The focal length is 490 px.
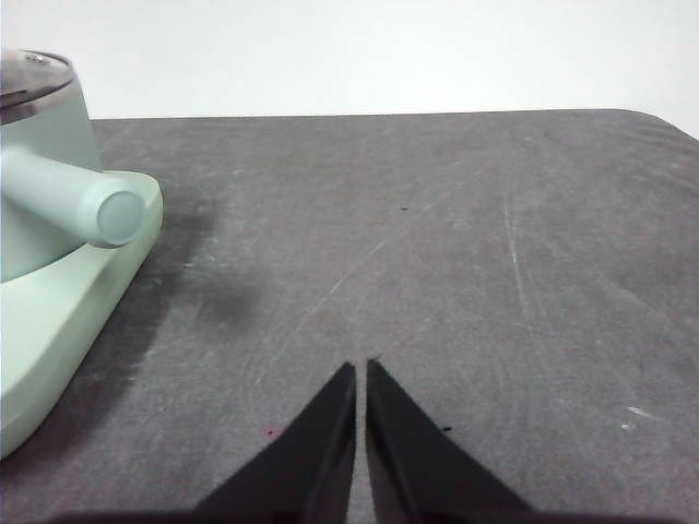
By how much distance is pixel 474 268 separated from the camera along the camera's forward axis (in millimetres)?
374

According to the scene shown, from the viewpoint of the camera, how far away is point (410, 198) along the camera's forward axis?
0.475 m

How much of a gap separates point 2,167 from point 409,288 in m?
0.246

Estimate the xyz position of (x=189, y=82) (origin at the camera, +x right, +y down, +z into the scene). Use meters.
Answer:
(-0.225, -0.238, 0.661)

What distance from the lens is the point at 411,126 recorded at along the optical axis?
657 mm

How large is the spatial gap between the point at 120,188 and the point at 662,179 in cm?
51.1

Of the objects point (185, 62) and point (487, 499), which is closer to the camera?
point (487, 499)

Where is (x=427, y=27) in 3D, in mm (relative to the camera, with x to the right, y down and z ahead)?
(88, -297, 631)

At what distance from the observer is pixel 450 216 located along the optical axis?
443 mm

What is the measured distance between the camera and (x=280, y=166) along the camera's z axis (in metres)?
0.540

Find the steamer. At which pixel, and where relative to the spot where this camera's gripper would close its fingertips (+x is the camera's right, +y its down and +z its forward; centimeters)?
[44, 197], offset (-14.4, -5.9, 10.3)

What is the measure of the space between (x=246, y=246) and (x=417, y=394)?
0.200 metres

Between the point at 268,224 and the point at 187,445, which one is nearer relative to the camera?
the point at 187,445

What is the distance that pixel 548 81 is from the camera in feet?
2.194

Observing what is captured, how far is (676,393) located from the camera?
0.270 m

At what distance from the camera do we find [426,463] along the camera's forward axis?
77mm

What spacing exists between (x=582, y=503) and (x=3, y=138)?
0.320m
